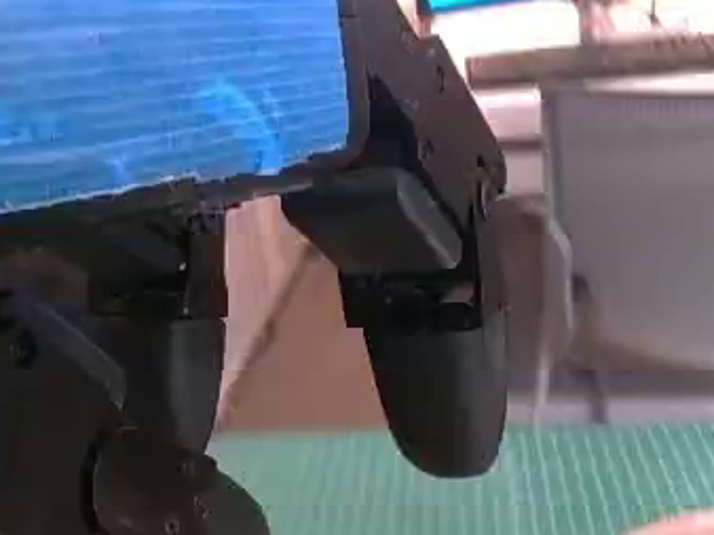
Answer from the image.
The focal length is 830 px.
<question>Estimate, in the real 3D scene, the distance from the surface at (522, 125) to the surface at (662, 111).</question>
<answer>25.6 cm or so.</answer>
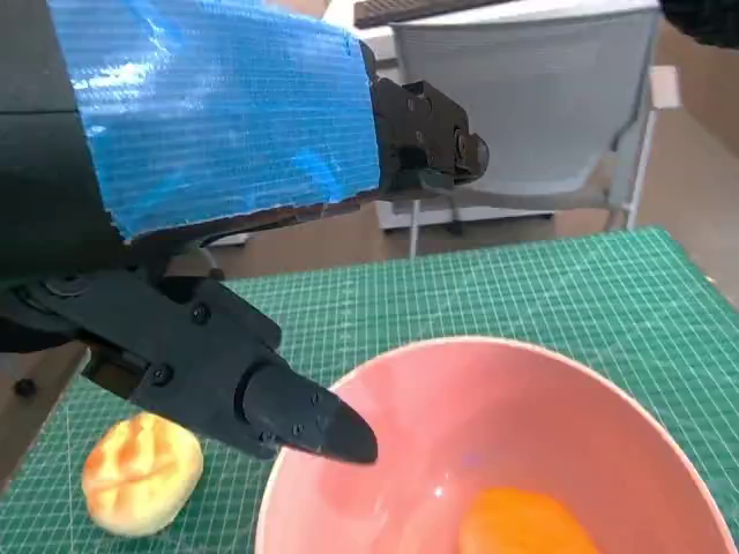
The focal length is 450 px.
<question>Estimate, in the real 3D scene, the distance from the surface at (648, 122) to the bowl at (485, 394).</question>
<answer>84.8 cm or so.</answer>
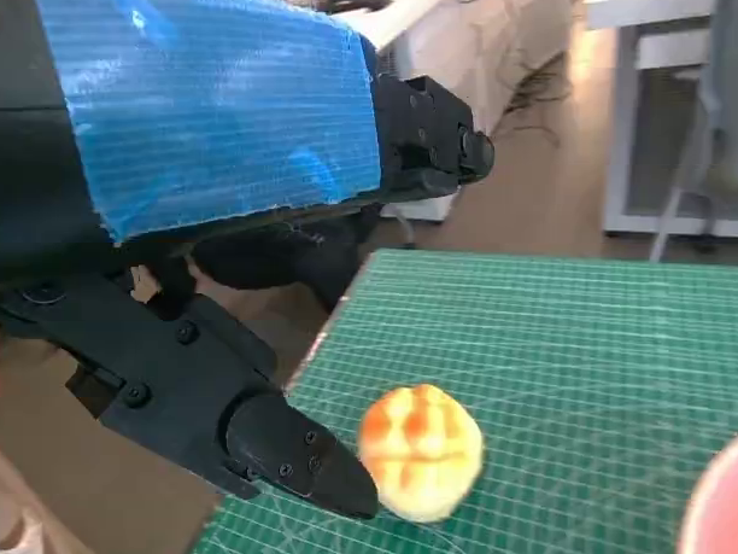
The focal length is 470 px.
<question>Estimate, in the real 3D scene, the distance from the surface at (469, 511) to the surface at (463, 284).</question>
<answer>20.8 cm or so.</answer>
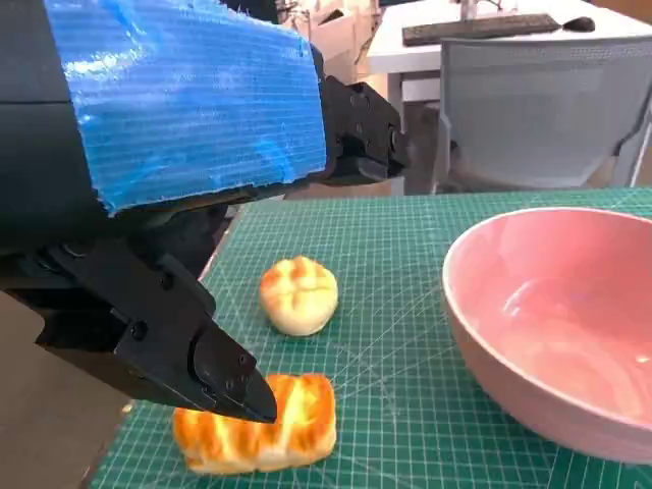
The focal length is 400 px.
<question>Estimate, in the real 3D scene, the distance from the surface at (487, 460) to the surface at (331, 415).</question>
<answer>10.8 cm or so.</answer>
